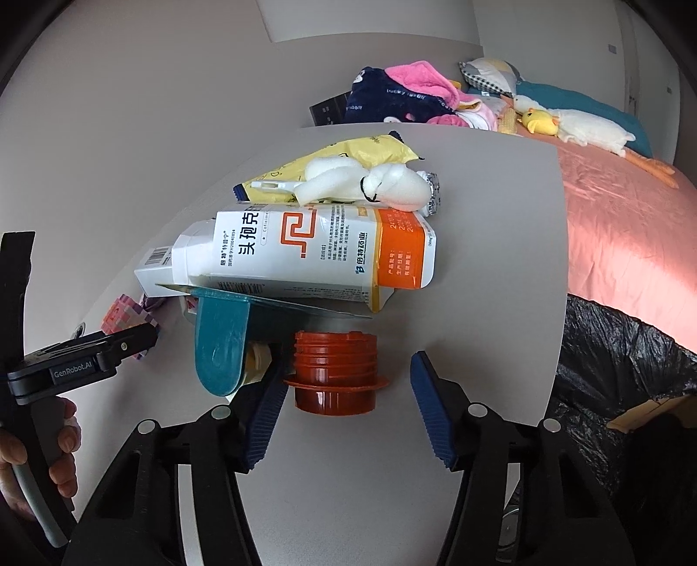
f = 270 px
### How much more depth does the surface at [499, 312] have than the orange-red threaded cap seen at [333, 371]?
0.031 m

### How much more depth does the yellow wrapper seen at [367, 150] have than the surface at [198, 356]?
0.068 m

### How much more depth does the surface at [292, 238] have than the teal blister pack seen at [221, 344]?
0.021 m

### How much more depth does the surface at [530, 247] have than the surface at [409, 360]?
0.024 m

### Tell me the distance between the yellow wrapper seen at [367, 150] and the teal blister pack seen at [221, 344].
0.161 m

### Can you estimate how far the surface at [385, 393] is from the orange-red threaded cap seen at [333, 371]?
0.035 m

